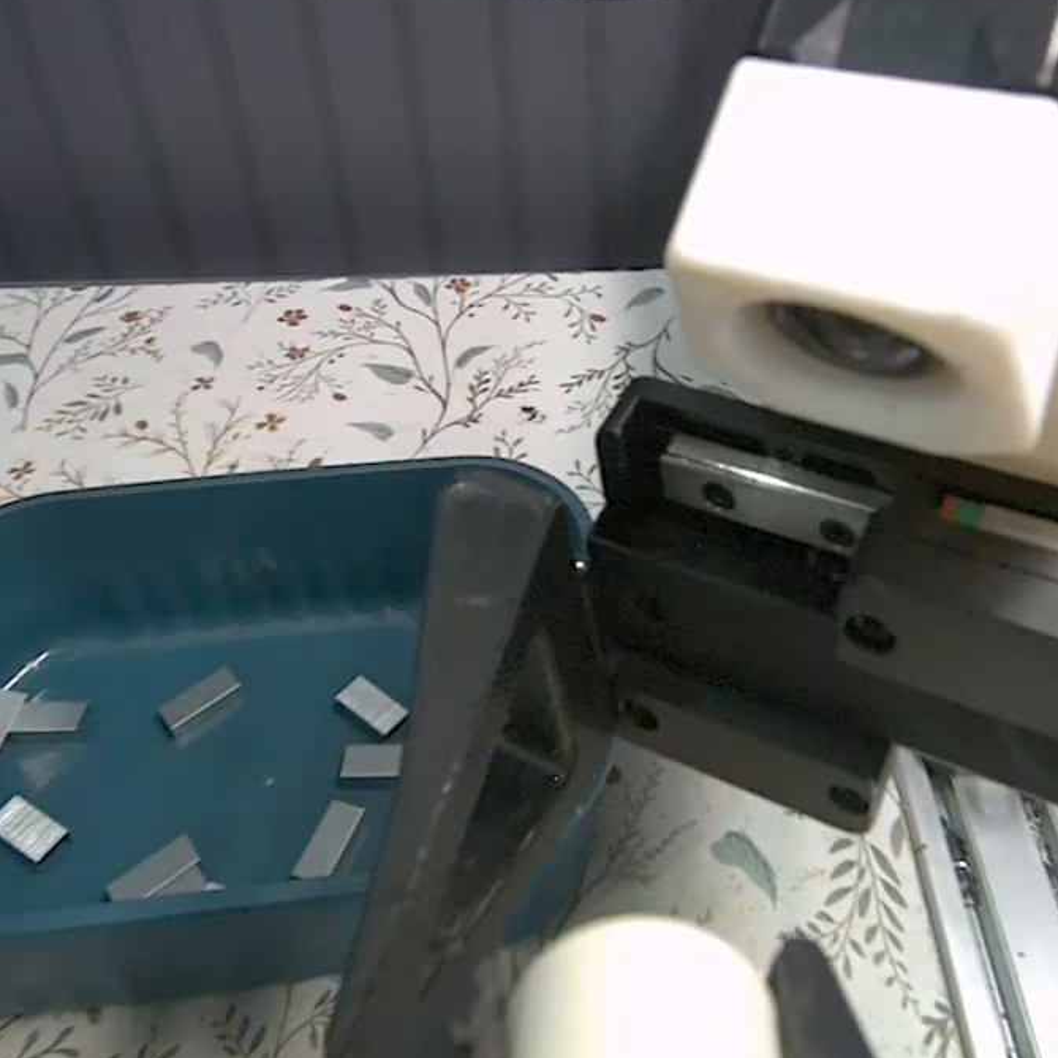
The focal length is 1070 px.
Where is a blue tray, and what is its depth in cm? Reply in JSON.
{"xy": [98, 597], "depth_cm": 41.4}
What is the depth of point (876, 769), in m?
0.178
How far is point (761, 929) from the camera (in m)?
0.335
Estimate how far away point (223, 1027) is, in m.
0.314
